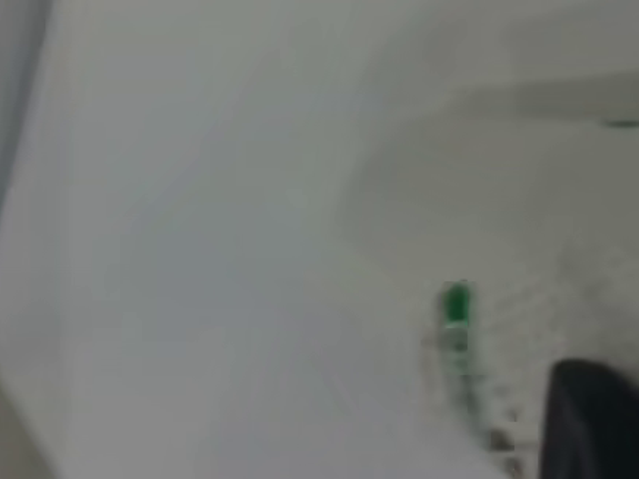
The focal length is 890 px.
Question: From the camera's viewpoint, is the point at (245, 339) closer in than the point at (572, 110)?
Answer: No

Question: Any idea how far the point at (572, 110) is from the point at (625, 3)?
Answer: Approx. 1.2 in

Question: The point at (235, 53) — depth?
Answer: Approx. 12.1 in

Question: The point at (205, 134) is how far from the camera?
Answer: Approx. 13.3 in

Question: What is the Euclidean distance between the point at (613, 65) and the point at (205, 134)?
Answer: Approx. 6.6 in

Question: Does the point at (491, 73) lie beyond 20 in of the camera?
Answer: No

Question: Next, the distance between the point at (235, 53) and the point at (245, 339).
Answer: Approx. 4.9 in

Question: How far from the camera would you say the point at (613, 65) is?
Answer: Approx. 8.4 in

